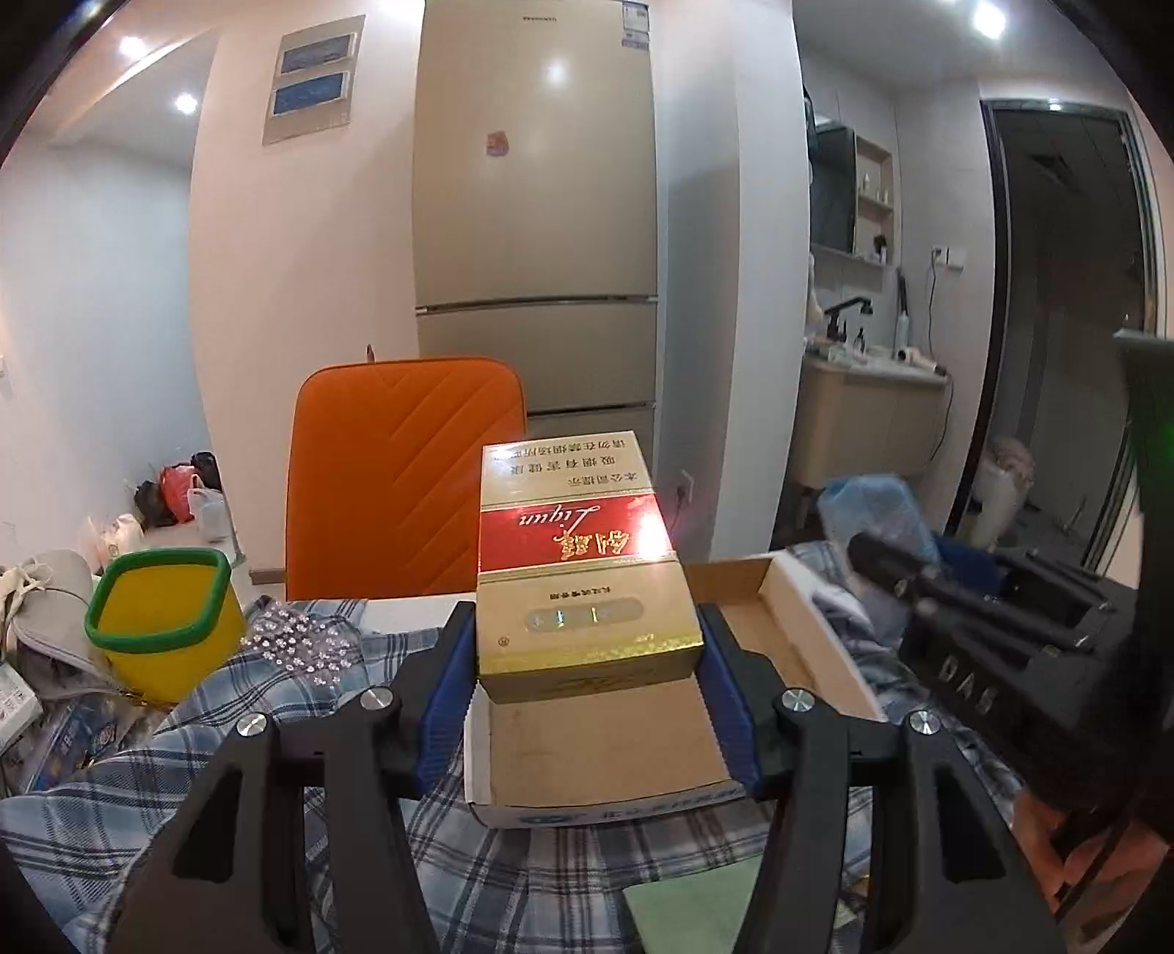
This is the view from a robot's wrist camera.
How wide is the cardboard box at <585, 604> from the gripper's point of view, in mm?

54 mm

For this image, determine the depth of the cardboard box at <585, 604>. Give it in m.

0.111 m

